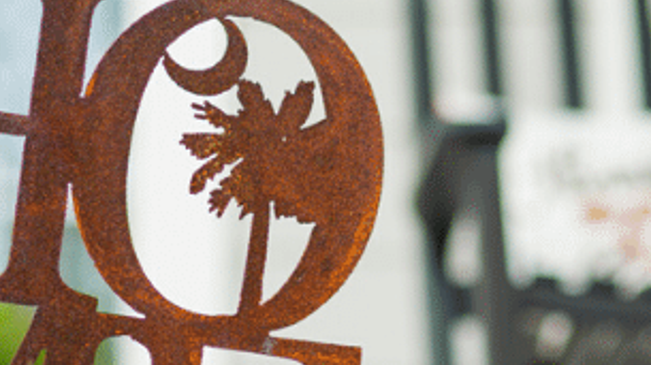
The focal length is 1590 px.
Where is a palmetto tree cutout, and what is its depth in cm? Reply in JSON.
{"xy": [263, 169], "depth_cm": 119.1}
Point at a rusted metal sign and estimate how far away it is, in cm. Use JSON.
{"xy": [71, 319], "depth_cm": 119.2}
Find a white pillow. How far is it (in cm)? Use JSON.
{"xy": [649, 201], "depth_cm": 261.3}
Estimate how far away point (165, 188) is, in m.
3.070
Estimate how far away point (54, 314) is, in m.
1.191
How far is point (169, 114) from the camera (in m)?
3.060
